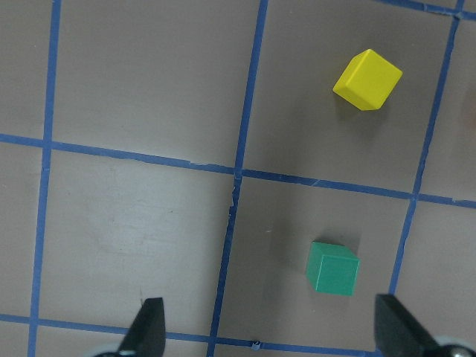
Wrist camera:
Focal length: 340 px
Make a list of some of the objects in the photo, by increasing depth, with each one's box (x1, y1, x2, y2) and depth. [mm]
- yellow cube: [333, 49, 402, 111]; 390 mm
- green cube: [306, 242, 360, 296]; 424 mm

